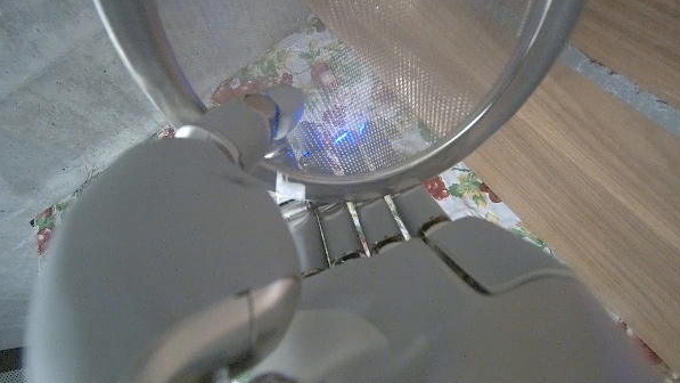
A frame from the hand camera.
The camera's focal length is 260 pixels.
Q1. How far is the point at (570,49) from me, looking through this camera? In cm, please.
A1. roughly 24.8cm

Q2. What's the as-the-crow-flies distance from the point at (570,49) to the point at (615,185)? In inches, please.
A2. roughly 5.9in

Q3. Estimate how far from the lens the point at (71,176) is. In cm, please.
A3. roughly 66.4cm

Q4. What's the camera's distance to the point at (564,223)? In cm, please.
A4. roughly 37.4cm

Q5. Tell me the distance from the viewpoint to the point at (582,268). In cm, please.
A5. roughly 39.1cm

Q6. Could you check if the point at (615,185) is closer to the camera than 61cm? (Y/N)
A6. Y

